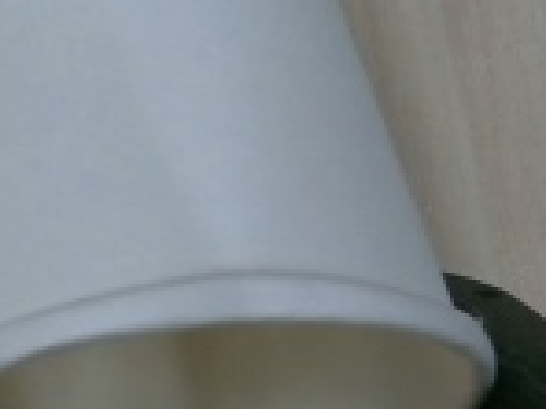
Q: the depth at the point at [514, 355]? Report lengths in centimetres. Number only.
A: 7.8
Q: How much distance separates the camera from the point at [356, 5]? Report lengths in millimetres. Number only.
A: 191
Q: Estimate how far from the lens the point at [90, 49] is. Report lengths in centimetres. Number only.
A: 6.4
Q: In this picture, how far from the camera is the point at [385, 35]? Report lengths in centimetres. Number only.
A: 19.0
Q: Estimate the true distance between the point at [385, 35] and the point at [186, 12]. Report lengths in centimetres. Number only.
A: 13.0
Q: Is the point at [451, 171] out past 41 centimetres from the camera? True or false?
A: False
